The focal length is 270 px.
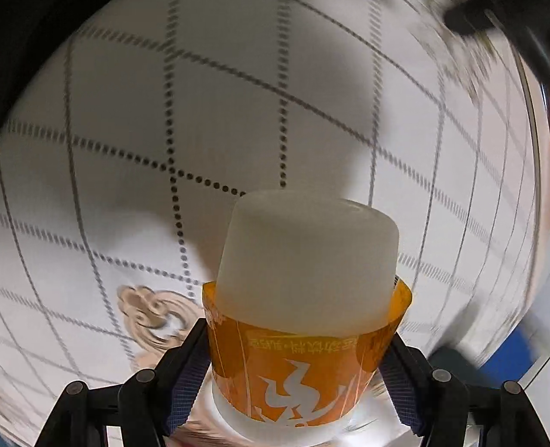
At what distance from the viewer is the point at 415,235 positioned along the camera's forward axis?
0.183 m

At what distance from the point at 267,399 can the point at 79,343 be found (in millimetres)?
162

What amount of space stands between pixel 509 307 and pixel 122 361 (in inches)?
21.30

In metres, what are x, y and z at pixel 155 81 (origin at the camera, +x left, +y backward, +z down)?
(0.060, -0.109, -0.072)

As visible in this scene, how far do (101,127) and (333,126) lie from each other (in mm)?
125

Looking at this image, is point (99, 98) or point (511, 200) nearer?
point (99, 98)

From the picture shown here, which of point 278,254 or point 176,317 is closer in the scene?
point 278,254

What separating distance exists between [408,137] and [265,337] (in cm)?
15.3

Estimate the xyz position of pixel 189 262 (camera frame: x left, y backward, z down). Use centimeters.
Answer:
(4.9, -14.6, 2.2)

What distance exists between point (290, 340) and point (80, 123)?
141 mm

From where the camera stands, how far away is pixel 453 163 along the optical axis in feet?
0.556

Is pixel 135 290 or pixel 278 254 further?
pixel 135 290

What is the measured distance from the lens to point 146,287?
143mm

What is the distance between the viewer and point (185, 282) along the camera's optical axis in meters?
0.149

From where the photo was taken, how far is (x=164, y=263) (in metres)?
0.142

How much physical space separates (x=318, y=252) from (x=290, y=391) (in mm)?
44

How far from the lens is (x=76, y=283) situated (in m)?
0.130

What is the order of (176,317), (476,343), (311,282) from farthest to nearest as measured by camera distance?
(476,343), (176,317), (311,282)

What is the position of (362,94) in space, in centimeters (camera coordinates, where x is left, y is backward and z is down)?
(-5.0, -13.7, -7.7)

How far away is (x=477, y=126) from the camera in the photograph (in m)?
0.165

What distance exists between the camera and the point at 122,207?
0.125 m

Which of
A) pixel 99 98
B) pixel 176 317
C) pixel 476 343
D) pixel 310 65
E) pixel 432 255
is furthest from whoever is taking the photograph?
pixel 476 343

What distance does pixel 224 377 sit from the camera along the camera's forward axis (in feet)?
0.262
